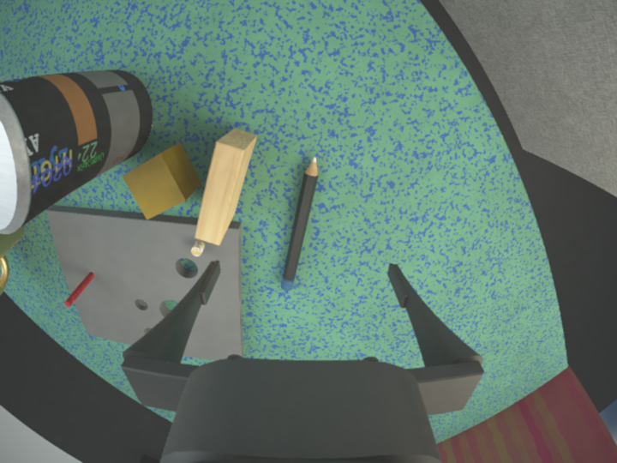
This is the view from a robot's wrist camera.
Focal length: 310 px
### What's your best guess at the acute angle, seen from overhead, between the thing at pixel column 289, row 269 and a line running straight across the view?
78 deg

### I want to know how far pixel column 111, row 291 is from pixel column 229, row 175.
18 centimetres

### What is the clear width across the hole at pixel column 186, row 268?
2 centimetres

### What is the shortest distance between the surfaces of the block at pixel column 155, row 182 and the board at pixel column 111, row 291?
1 centimetre

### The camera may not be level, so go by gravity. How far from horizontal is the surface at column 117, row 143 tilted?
90 deg

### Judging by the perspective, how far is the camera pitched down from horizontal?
63 deg

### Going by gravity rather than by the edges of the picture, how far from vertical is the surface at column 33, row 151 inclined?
0 deg

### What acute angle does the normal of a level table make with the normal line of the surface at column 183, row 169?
90 deg

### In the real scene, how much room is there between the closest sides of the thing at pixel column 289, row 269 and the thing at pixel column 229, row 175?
4 centimetres

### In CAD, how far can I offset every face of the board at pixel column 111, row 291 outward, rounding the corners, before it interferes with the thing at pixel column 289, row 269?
3 centimetres

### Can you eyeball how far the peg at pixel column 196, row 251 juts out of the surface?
1 centimetre

